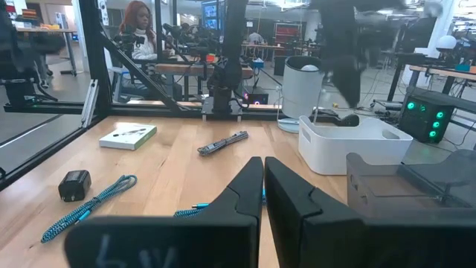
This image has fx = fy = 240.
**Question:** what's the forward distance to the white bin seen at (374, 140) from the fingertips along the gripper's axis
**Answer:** roughly 0.326 meters

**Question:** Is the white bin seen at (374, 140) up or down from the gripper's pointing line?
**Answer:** down

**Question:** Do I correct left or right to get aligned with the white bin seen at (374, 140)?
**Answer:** right

